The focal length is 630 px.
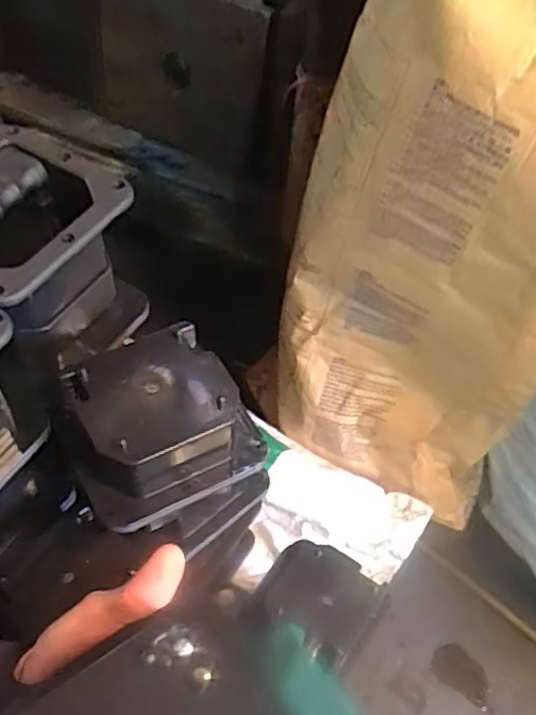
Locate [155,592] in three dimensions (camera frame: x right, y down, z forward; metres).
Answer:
(-0.057, 0.119, 0.299)

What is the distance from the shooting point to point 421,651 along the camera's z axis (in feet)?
2.681

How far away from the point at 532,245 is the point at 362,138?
199 millimetres

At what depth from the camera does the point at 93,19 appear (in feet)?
4.265

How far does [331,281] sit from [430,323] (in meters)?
0.128

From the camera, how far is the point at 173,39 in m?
1.219

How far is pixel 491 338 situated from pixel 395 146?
8.60 inches

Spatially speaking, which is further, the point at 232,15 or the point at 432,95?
the point at 232,15

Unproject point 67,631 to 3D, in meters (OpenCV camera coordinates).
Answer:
(-0.106, 0.144, 0.303)

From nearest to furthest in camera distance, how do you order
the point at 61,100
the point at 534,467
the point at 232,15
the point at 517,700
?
the point at 517,700 → the point at 534,467 → the point at 232,15 → the point at 61,100

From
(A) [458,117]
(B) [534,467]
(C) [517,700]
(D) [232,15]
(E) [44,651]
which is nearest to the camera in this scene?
(E) [44,651]

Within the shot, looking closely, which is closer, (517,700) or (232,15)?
(517,700)

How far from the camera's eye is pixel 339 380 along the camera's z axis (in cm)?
87.7

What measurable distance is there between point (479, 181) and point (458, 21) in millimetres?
119

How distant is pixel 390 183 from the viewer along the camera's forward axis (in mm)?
697

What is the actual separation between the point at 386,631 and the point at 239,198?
80.9 cm

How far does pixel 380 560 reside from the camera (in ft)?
2.681

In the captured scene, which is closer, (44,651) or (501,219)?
(44,651)

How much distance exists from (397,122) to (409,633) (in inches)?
24.42

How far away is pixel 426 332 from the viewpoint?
2.589 ft

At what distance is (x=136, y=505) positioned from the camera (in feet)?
1.557

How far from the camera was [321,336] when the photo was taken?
85.5 cm

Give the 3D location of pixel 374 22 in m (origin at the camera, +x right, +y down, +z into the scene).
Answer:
(0.094, -0.283, 0.691)
